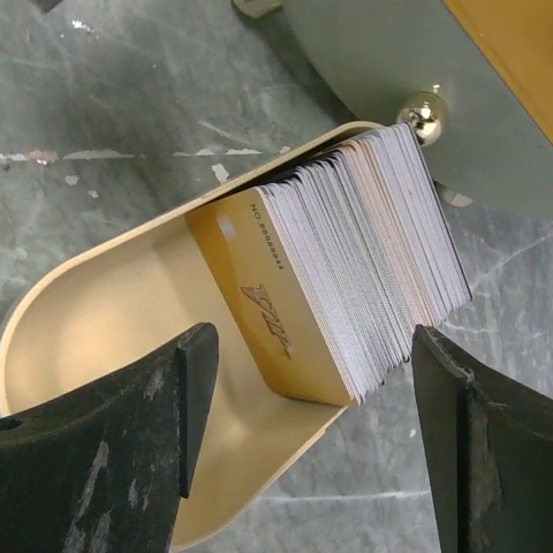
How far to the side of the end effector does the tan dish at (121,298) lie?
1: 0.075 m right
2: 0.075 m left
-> 2: 0.075 m left
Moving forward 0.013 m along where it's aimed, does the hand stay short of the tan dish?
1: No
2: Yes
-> 2: Yes
